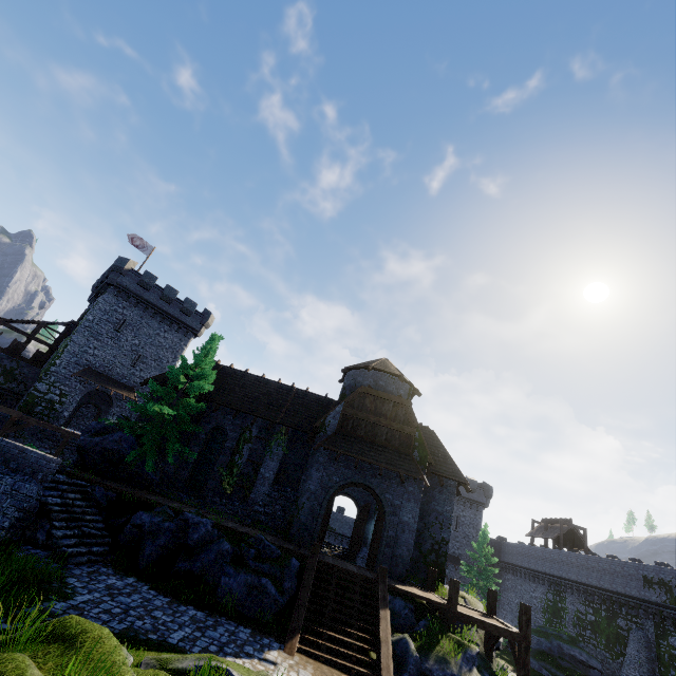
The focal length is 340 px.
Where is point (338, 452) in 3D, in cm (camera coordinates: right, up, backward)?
(3, -617, -1819)

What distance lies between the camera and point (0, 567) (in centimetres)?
833

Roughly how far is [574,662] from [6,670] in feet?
135

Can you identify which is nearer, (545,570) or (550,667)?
(550,667)

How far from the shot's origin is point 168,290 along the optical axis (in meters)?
38.1

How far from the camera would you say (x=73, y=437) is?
31.1 meters

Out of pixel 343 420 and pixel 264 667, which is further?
pixel 343 420

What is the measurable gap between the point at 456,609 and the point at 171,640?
1107 centimetres

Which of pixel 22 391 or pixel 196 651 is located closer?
pixel 196 651

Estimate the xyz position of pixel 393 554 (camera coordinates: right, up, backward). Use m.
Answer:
(2.76, -10.74, -16.81)

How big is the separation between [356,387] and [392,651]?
49.3 feet

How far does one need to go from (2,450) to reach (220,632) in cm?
1062

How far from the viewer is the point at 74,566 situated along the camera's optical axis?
10852mm

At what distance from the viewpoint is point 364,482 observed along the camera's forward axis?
711 inches

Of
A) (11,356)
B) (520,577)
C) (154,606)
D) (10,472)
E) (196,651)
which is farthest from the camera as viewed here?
(520,577)

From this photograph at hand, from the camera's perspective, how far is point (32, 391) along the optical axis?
29828mm

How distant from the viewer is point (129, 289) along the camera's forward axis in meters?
35.8

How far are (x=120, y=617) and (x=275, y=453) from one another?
1278 centimetres

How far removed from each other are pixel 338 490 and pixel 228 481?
7.12 metres

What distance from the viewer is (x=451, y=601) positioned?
1392 centimetres

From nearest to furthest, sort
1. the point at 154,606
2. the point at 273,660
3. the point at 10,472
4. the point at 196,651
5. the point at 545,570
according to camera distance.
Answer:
1. the point at 196,651
2. the point at 273,660
3. the point at 154,606
4. the point at 10,472
5. the point at 545,570

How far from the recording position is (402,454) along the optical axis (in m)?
18.9

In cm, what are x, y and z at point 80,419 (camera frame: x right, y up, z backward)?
(-2911, -926, -3825)
